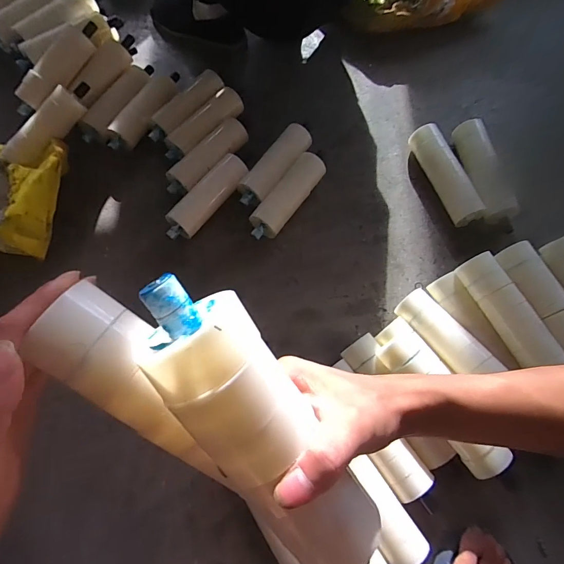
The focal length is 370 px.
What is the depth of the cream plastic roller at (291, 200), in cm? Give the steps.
Edge pixels: (318, 157), (254, 236)
True span: about 19.8 cm
Span in the image = sqrt((318 - 254)^2 + (236 - 157)^2) = 102 px
Depth = focal length * true span / span in the image = 370 * 19.8 / 102 = 71.8 cm
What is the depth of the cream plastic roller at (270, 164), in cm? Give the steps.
Edge pixels: (306, 128), (241, 202)
True span: about 19.3 cm
Span in the image = sqrt((306 - 241)^2 + (202 - 128)^2) = 98 px
Depth = focal length * true span / span in the image = 370 * 19.3 / 98 = 72.9 cm
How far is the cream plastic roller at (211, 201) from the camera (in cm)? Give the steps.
Edge pixels: (242, 160), (168, 236)
True span: about 20.1 cm
Span in the image = sqrt((242 - 168)^2 + (236 - 160)^2) = 106 px
Depth = focal length * true span / span in the image = 370 * 20.1 / 106 = 70.2 cm
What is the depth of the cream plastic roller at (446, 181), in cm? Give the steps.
Edge pixels: (418, 128), (472, 221)
True span: about 21.0 cm
Span in the image = sqrt((472 - 418)^2 + (221 - 128)^2) = 108 px
Depth = focal length * true span / span in the image = 370 * 21.0 / 108 = 71.9 cm
